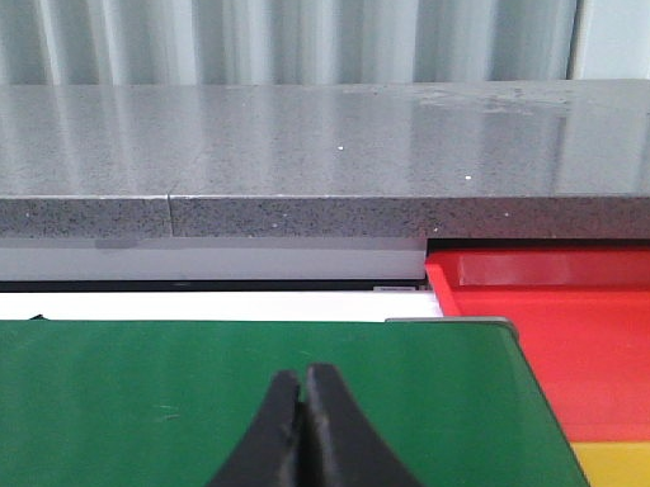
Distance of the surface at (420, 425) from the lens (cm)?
Approximately 29.4cm

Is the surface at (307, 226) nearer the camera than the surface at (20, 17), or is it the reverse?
The surface at (307, 226)

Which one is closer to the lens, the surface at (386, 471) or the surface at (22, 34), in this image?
The surface at (386, 471)

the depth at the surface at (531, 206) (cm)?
Approximately 51.6cm

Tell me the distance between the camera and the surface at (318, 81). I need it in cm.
Approximately 100.2cm

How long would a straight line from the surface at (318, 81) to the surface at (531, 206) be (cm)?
Approximately 56.7cm

